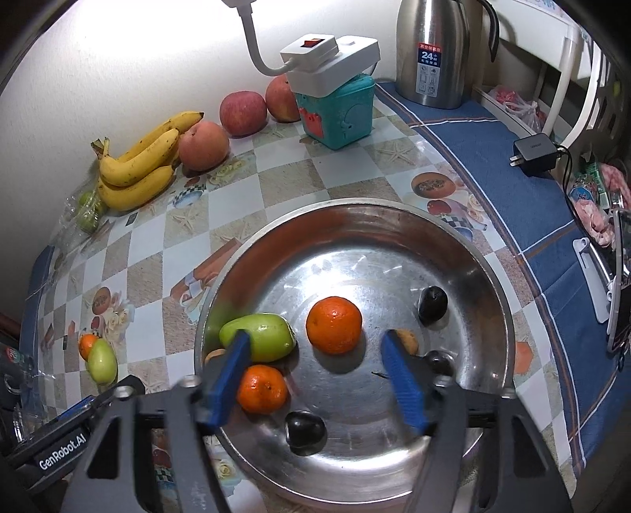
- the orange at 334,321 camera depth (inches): 6.0
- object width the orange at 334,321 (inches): 1.5
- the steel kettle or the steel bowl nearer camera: steel bowl
